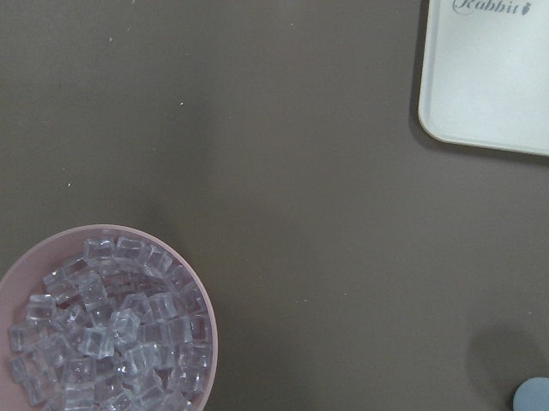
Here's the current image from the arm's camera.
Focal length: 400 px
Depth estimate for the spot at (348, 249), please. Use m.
0.419 m
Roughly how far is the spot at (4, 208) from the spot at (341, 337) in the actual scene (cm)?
39.2 cm
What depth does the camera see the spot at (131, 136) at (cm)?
44.8 cm
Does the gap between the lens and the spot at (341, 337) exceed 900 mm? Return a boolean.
false
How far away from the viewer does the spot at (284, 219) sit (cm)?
42.6 cm
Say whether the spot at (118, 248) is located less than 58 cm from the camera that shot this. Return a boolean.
true
